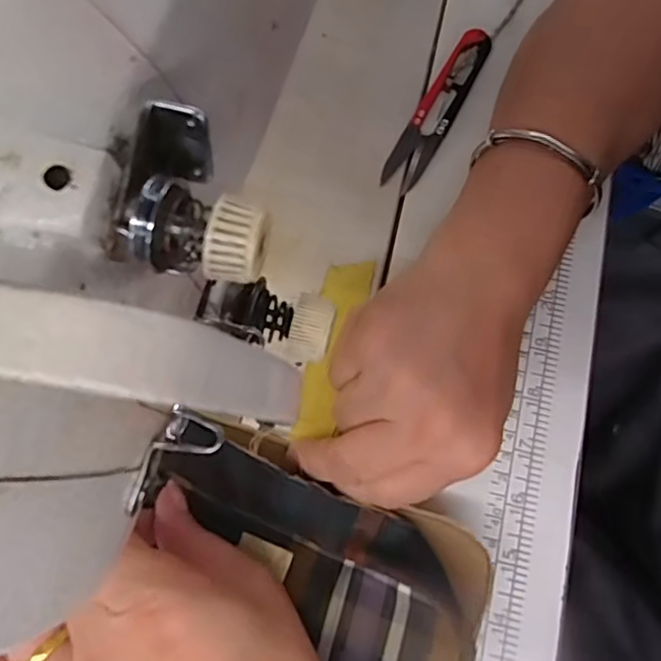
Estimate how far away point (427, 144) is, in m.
0.337
